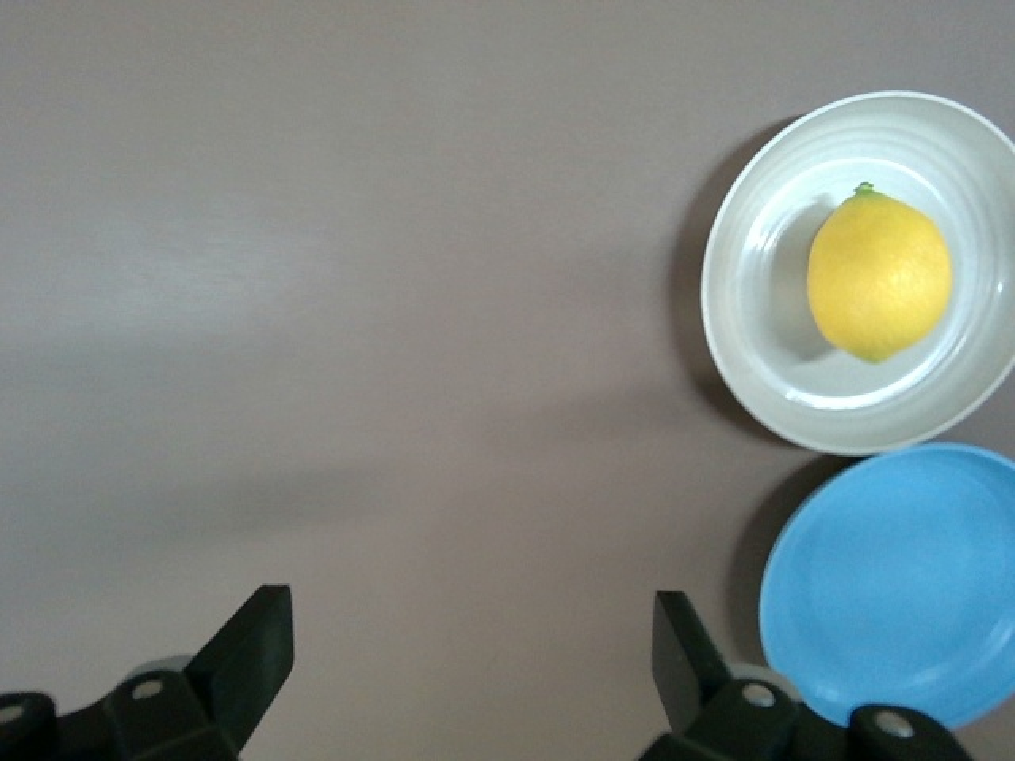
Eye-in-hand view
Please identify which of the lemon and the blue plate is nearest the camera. the lemon
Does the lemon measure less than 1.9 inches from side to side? no
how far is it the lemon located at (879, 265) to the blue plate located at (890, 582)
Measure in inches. 8.6 inches
